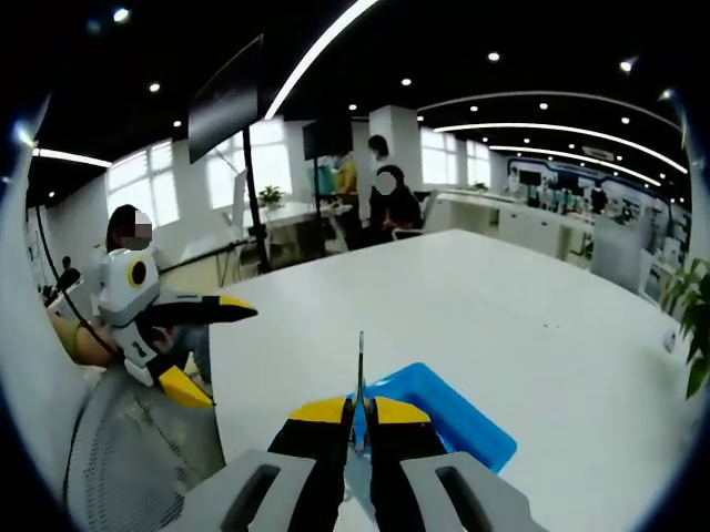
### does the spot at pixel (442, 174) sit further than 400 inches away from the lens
no

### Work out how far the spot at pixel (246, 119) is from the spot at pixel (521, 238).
106.3 inches

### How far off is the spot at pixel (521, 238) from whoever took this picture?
83.5 inches

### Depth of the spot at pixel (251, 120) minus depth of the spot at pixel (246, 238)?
-10.9 inches

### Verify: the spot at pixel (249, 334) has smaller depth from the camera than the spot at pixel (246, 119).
yes

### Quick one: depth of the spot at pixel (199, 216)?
127.3 inches

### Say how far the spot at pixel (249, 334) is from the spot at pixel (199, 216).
156.4 inches

